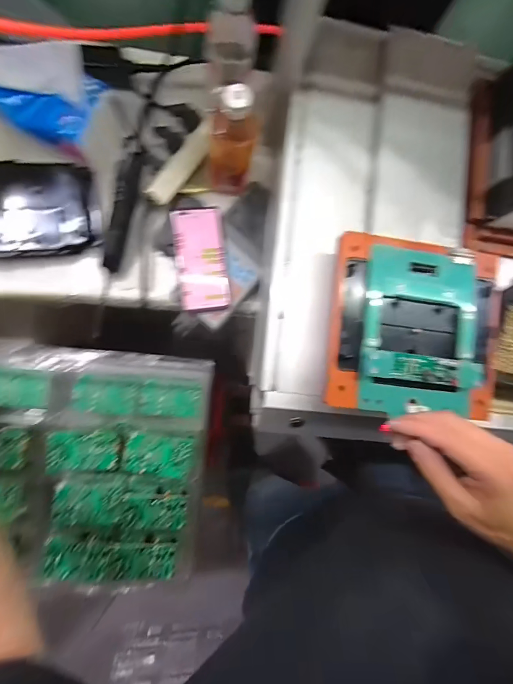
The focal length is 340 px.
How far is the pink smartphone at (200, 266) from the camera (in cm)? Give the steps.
Edge pixels: (193, 209), (206, 311)
True span across the view ~ 16.5 cm
Span in the image = sqrt((206 - 193)**2 + (311 - 209)**2) = 103 px
Distance from the camera = focal length * true span / span in the image = 340 * 16.5 / 103 = 54.5 cm
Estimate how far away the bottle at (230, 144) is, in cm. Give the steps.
Edge pixels: (241, 83), (228, 192)
True span across the view ~ 15.8 cm
Span in the image = sqrt((241 - 228)**2 + (192 - 83)**2) = 110 px
Distance from the camera = focal length * true span / span in the image = 340 * 15.8 / 110 = 48.8 cm
